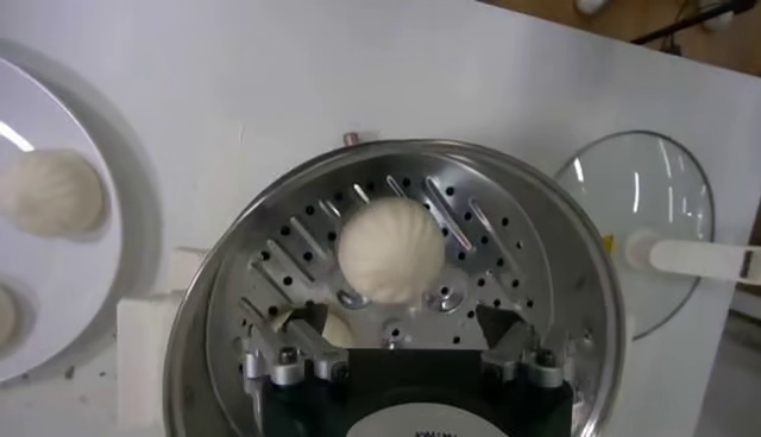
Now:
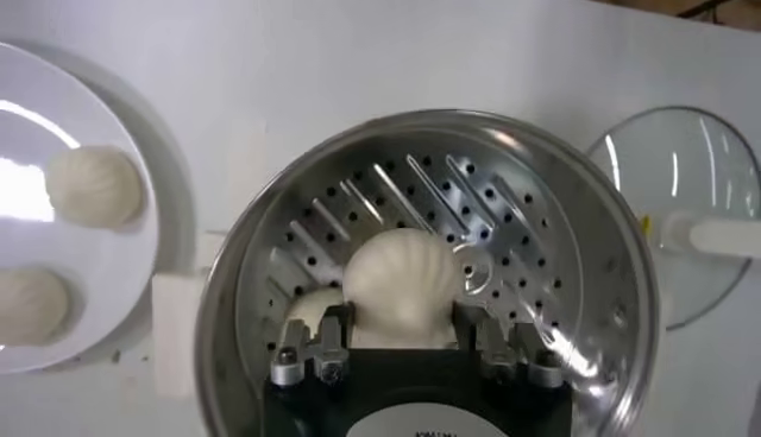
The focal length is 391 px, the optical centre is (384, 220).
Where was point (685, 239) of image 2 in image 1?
[645, 258]
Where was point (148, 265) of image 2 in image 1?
[109, 276]
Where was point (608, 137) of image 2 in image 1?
[576, 159]
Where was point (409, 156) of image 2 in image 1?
[389, 177]
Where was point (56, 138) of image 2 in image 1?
[6, 140]
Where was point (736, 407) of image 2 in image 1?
[683, 412]
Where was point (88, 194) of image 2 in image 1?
[44, 201]
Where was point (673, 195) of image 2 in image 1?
[634, 211]
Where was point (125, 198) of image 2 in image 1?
[86, 207]
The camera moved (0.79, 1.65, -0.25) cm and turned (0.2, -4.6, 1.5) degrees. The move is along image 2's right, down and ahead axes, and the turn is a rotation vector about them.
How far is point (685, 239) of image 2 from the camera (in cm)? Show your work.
In image 1: (645, 258)
Lens distortion: small
With the camera's turn undone = (645, 258) rotated by (-0.2, 4.6, -1.5) degrees = (694, 254)
Parallax in y = 254 - 239 = 15 px
Pixels from centre = 254 - 220 = 34 px
Depth = (focal length · move down - pixels from centre · move ahead) / parallax = (391 · 1.65 - 34 · (-0.25)) / 15 = (645.15 - (-8.5)) / 15 = 653.65 / 15 = 43.6 cm
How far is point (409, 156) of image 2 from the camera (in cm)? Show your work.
In image 1: (389, 177)
Lens distortion: small
With the camera's turn undone = (389, 177) rotated by (-0.2, 4.6, -1.5) degrees = (419, 178)
Parallax in y = 178 - 156 = 22 px
Pixels from centre = 178 - 220 = -42 px
Depth = (focal length · move down - pixels from centre · move ahead) / parallax = (391 · 1.65 - (-42) · (-0.25)) / 22 = (645.15 - 10.5) / 22 = 634.65 / 22 = 28.8 cm
